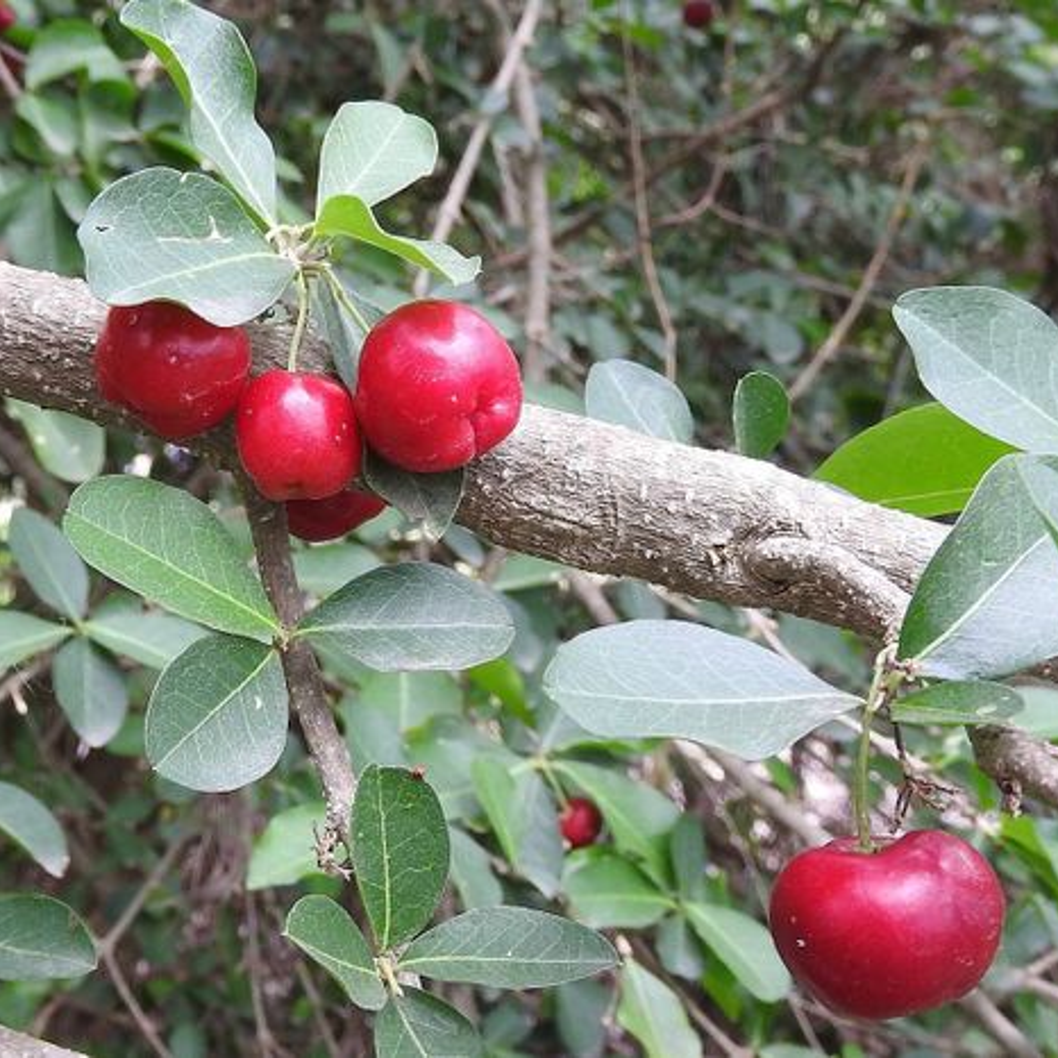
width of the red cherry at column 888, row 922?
2.2 cm
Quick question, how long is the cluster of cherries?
4.3 cm
